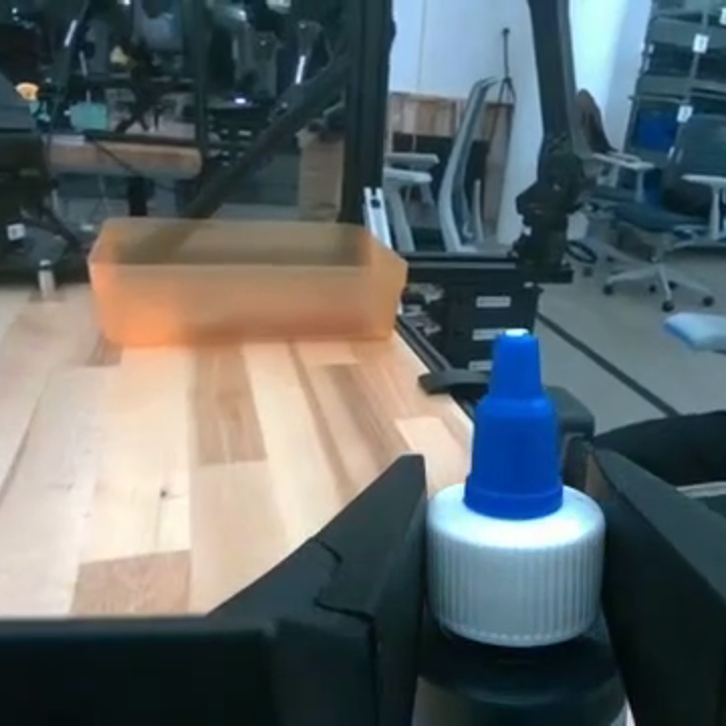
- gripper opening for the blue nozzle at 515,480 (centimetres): 1
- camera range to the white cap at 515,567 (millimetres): 83
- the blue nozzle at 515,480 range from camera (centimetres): 9
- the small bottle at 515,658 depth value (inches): 3
